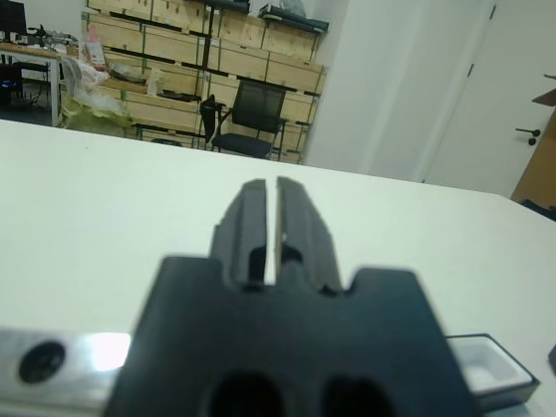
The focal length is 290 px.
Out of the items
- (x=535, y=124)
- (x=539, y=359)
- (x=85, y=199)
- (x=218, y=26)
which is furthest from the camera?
(x=218, y=26)

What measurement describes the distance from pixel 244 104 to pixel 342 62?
914 mm

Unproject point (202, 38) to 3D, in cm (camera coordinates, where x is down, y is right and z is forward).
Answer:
(-132.0, -58.2, 225.9)

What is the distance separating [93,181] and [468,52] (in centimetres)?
301.5

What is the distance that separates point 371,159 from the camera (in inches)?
109.44

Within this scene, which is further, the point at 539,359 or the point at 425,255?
the point at 425,255

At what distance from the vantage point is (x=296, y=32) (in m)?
2.452

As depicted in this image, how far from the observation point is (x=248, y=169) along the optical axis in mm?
552

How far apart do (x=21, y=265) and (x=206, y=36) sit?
2.500 meters

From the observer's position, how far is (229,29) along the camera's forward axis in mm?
2318

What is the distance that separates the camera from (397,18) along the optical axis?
2348 mm

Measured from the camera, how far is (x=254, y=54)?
7.856ft

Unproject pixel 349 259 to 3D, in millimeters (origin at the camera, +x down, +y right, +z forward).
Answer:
(56, 79, 328)

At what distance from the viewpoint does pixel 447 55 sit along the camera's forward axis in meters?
2.441

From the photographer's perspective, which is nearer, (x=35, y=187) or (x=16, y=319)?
(x=16, y=319)

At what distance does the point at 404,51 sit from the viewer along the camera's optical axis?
7.987 feet

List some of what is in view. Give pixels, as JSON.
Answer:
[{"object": "box", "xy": [491, 365]}]

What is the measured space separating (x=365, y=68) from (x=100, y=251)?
8.833ft
